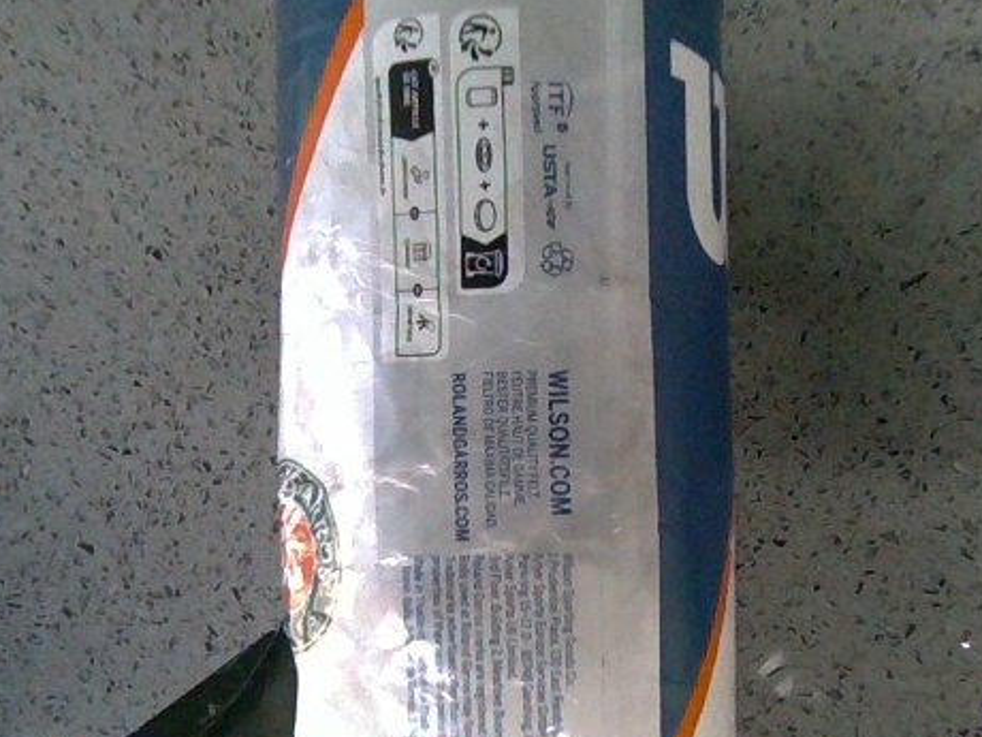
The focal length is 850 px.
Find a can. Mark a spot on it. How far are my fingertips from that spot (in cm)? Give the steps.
Where the fingertips would meet: at (631, 662), depth ≈ 10.0 cm
Can: at (509, 471), depth ≈ 11.6 cm
Forward = object depth - fingertip depth = 11.6 - 10.0 = 1.6 cm
Right of the fingertips ≈ -1.5 cm
Down from the fingertips ≈ -2.3 cm
Straight-line distance = √(forward² + right² + down²) = √(1.6² + (-1.5)² + (-2.3)²) = 3.2 cm
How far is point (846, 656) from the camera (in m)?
0.178
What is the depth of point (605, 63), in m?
0.115
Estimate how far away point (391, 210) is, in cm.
11.6
